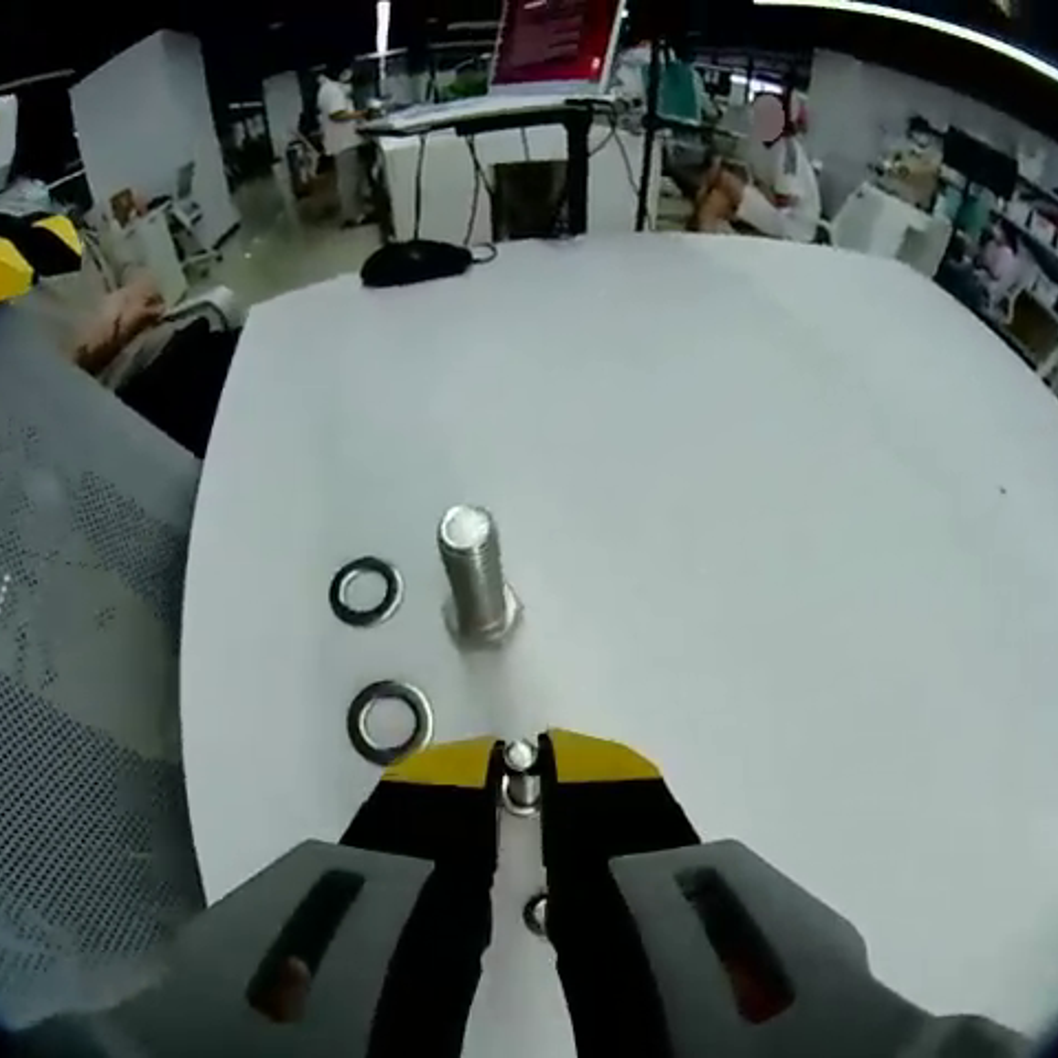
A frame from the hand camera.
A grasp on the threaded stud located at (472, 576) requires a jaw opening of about 19 millimeters.
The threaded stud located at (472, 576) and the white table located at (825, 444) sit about 264 millimeters from each other.
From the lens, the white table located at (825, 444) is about 261 millimeters away.
